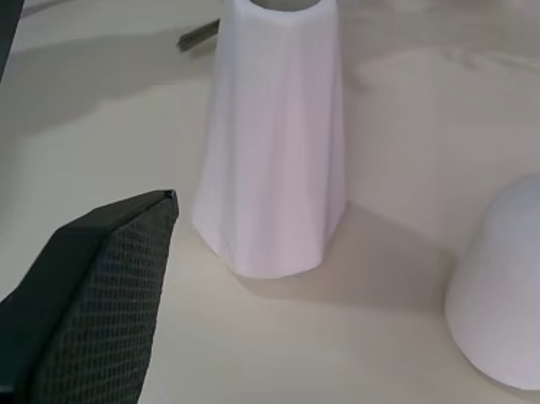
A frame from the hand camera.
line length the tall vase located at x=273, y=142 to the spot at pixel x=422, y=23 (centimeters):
29.7
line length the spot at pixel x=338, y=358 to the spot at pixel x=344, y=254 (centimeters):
6.1
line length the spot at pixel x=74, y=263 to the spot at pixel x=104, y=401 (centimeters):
1.8
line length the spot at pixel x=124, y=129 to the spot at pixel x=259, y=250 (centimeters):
13.9
